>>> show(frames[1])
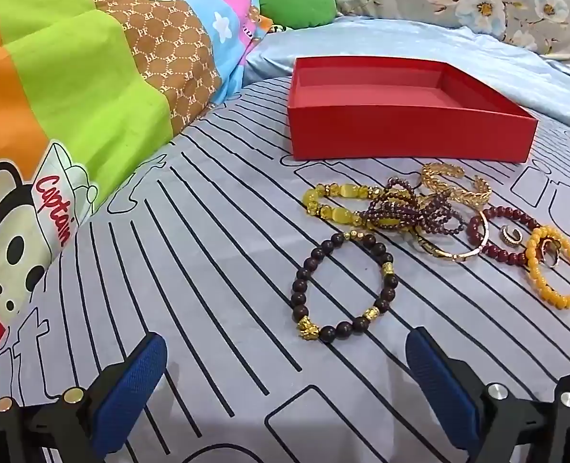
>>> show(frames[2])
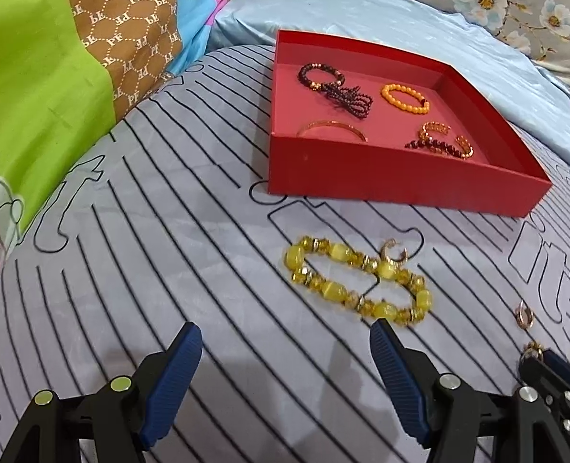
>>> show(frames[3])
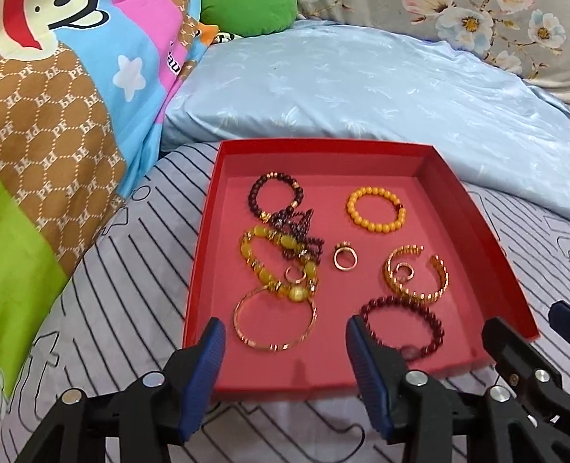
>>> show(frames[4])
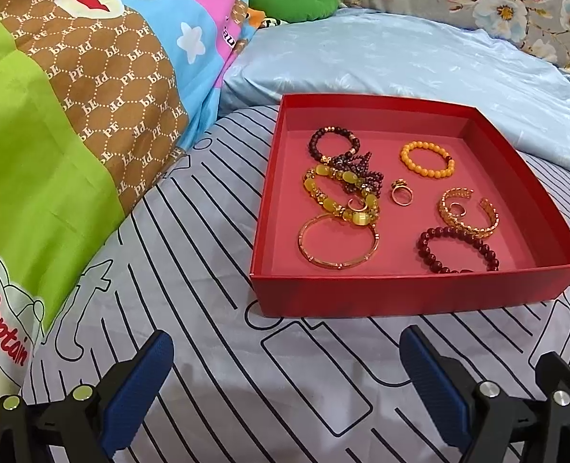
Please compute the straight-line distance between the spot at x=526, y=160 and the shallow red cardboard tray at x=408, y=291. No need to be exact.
313 mm
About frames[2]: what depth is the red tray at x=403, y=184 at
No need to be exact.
184 mm
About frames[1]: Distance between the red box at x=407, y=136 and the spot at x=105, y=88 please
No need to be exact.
324 mm
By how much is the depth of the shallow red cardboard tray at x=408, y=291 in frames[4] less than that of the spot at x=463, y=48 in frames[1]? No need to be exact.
432 mm
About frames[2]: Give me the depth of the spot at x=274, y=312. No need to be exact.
150 mm
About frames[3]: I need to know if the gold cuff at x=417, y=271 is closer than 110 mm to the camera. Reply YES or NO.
NO
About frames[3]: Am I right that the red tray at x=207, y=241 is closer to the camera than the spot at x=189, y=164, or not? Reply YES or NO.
YES
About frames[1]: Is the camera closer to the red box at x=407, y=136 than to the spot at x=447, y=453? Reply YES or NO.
NO
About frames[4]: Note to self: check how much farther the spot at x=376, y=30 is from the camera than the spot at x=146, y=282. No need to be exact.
429 mm
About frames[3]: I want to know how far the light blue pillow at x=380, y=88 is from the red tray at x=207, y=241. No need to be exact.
413 mm
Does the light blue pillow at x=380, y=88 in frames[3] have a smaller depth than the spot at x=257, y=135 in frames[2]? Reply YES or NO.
NO
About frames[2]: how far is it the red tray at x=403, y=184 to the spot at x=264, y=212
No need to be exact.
94 mm
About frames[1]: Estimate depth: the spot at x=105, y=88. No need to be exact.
266 mm
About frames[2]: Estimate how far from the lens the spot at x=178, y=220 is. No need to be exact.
177 mm
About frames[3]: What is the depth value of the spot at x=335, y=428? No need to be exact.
157 mm
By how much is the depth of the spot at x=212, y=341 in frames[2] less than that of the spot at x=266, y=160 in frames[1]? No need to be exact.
118 mm
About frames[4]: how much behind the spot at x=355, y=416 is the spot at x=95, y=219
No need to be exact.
91 mm
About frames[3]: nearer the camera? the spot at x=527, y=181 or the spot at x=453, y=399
The spot at x=453, y=399
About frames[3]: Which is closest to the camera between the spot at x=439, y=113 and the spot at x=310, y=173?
The spot at x=310, y=173
